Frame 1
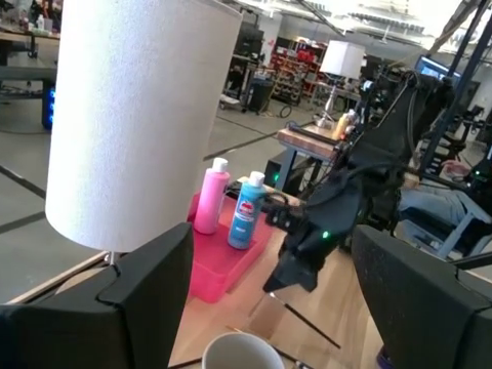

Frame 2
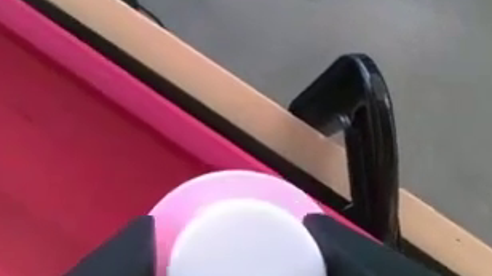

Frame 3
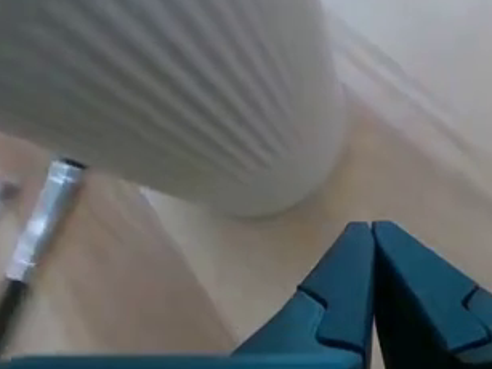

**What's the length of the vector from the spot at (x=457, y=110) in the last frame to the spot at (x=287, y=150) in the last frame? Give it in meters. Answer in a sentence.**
Taking depth into account, the spot at (x=457, y=110) in the last frame and the spot at (x=287, y=150) in the last frame are 0.06m apart.

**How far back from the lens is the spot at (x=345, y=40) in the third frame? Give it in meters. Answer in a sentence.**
Measured from the camera, the spot at (x=345, y=40) in the third frame is 0.17m away.

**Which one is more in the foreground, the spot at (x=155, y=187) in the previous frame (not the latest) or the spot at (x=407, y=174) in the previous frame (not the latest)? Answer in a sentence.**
For the spot at (x=155, y=187) in the previous frame (not the latest) versus the spot at (x=407, y=174) in the previous frame (not the latest), closer to the camera is the spot at (x=155, y=187) in the previous frame (not the latest).

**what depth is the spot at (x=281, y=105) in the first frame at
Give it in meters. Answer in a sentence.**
The camera sees the spot at (x=281, y=105) in the first frame at a depth of 5.95m.

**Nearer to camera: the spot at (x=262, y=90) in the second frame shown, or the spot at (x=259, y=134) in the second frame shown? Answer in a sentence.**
The nearer to the camera, of the spot at (x=262, y=90) in the second frame shown and the spot at (x=259, y=134) in the second frame shown, is the spot at (x=259, y=134) in the second frame shown.

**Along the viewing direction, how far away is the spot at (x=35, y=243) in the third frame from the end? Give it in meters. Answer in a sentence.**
Relative to the camera, the spot at (x=35, y=243) in the third frame from the end sits at a depth of 1.84m.

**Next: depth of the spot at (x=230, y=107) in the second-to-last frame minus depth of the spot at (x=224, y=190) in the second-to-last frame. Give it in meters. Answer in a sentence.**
Measured from the camera, the spot at (x=230, y=107) in the second-to-last frame sits behind the spot at (x=224, y=190) in the second-to-last frame by 0.15m.

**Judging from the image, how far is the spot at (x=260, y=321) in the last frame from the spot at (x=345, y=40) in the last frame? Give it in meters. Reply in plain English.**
Straight-line distance, the spot at (x=260, y=321) in the last frame to the spot at (x=345, y=40) in the last frame: 0.09m.

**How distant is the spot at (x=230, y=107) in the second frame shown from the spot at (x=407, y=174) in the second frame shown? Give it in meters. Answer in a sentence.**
Going straight from the spot at (x=407, y=174) in the second frame shown to the spot at (x=230, y=107) in the second frame shown covers 0.98m.

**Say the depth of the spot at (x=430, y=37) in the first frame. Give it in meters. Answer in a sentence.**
Relative to the camera, the spot at (x=430, y=37) in the first frame sits at a depth of 4.90m.

